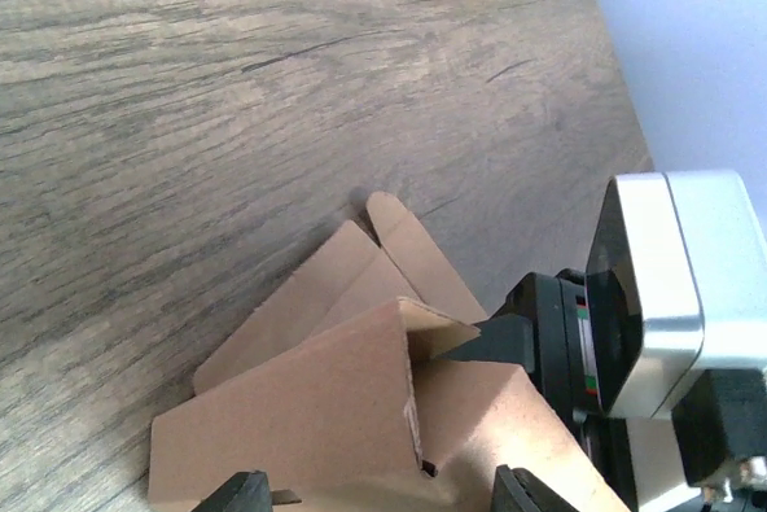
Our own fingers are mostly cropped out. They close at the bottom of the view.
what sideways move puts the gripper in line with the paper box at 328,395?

1.2 centimetres to the left

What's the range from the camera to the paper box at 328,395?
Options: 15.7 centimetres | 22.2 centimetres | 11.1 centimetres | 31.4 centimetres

11.1 centimetres

